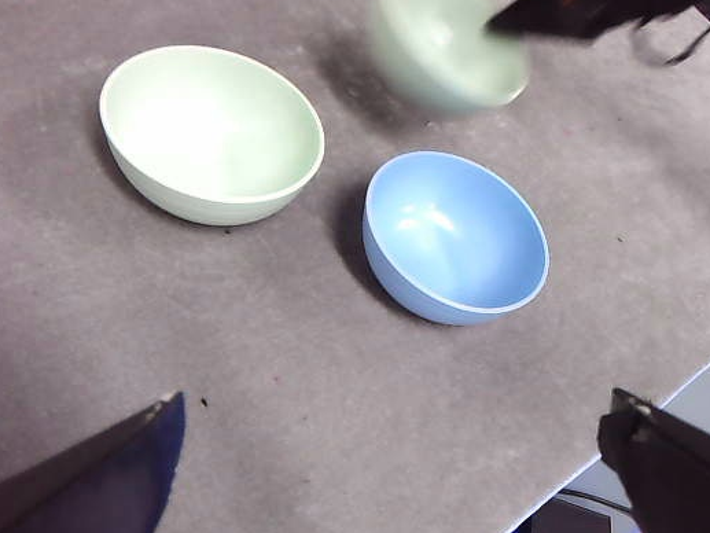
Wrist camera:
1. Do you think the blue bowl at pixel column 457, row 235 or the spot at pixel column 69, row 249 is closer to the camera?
spot at pixel column 69, row 249
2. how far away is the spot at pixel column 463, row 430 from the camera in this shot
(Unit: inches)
15.7
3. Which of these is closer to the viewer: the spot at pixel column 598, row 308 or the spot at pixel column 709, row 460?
spot at pixel column 709, row 460
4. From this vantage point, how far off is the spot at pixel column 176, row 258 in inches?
16.0
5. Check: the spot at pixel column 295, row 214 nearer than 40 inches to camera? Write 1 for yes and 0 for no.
1
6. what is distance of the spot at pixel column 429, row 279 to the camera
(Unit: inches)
18.0
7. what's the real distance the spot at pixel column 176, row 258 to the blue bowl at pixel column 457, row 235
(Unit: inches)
8.2
